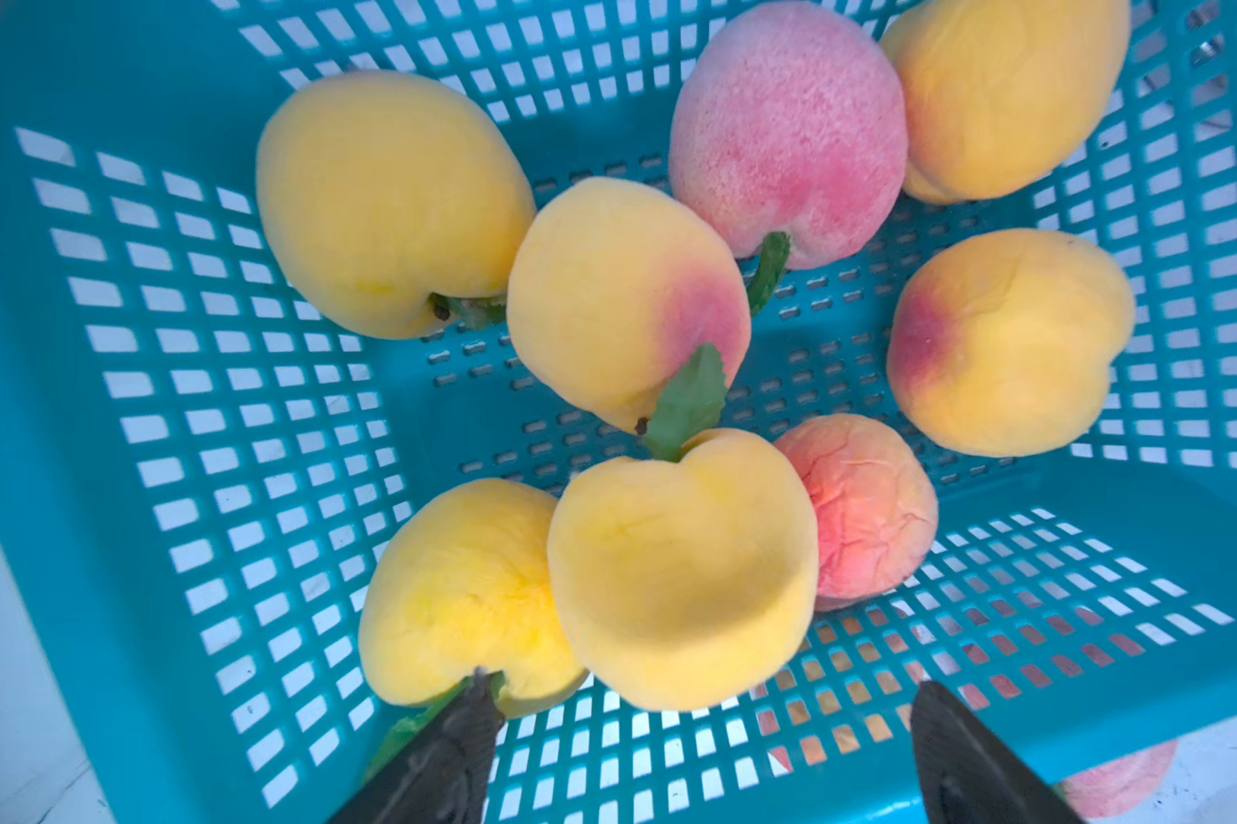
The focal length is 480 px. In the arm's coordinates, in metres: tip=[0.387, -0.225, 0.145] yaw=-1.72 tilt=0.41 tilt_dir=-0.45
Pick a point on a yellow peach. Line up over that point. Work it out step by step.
Yellow peach: at (679, 572)
Where the gripper would land: (678, 655)
Error right in the image ≈ 0.000 m
Error up in the image ≈ 0.018 m
Image right, in the arm's axes = (cos(yaw), sin(yaw)) = (cos(-1.72), sin(-1.72)) = (-0.149, -0.989)
Image up, in the arm's axes = (-sin(yaw), cos(yaw)) = (0.989, -0.149)
Move = error right × image right + error up × image up = 0.000 × (-0.149, -0.989) + 0.018 × (0.989, -0.149) = (0.018, -0.003) m
Goal = tip + move = (0.387, -0.225) + (0.018, -0.003) = (0.405, -0.228) m
Length of the move = √(0.018² + (-0.003)²) = 0.018 m
Lined up before moving (within 0.02 m)? 0.018 < 0.02, so yes
